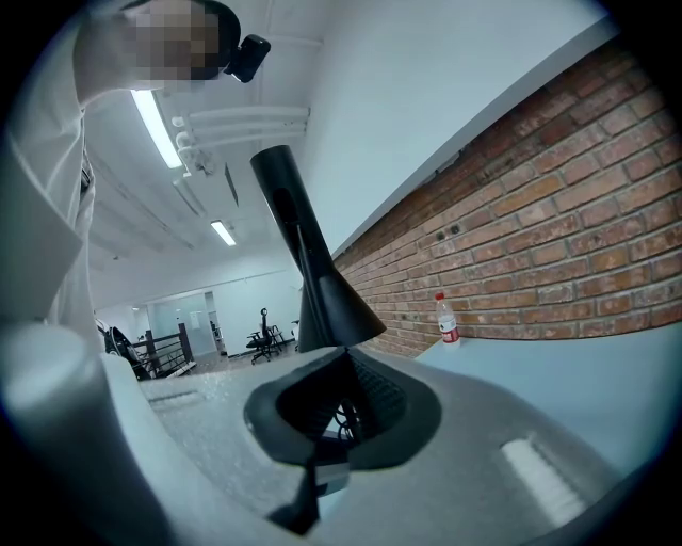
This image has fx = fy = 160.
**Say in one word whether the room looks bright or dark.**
Bright

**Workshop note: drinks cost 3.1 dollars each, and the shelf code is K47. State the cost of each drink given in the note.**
3.1 dollars

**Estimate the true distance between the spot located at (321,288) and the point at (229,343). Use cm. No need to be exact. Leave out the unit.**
520

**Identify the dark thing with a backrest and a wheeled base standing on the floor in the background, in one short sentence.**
It is an office chair.

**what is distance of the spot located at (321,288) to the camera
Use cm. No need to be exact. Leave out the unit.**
18

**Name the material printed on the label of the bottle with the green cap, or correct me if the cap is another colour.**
The cap is red, not green.

